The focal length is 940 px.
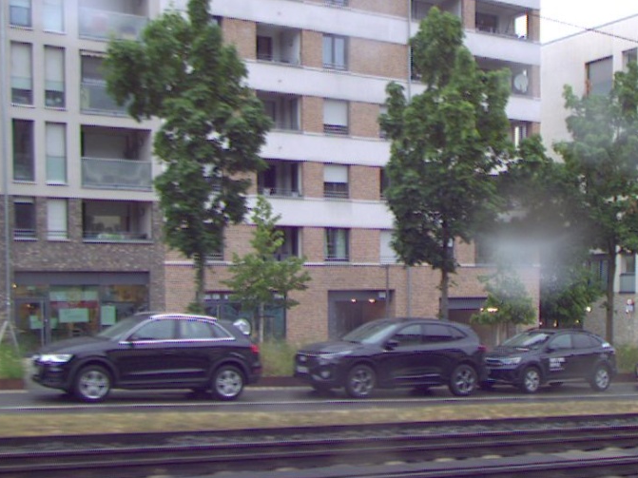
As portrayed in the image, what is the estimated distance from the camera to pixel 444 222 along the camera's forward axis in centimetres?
2437

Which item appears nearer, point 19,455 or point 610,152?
point 19,455

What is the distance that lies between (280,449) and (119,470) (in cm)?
283

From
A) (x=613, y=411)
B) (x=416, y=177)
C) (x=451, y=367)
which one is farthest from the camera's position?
(x=416, y=177)

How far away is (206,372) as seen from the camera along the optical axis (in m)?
18.0

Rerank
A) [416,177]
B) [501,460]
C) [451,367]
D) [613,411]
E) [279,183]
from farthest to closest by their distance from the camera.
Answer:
1. [279,183]
2. [416,177]
3. [451,367]
4. [613,411]
5. [501,460]

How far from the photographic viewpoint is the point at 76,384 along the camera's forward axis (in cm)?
1686

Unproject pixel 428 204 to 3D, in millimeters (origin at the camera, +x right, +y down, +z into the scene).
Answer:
(2821, -826, 24175)

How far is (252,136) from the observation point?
21.7 meters

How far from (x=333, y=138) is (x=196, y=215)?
77.9 feet

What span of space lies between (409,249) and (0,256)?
749 inches

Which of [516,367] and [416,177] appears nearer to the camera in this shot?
[516,367]

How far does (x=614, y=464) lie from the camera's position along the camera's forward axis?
9270mm

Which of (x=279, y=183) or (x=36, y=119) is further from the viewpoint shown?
(x=279, y=183)

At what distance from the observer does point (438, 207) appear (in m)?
24.3

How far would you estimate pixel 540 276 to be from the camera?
51.8 meters

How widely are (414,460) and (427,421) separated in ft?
13.4

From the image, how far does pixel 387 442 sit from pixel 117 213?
1306 inches

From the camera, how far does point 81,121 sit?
134ft

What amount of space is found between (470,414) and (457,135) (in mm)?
11478

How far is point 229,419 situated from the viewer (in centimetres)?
1188

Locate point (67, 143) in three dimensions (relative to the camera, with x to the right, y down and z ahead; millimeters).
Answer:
(-10021, -3577, 38424)

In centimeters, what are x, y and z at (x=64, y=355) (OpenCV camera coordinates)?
(-457, 204, 1688)
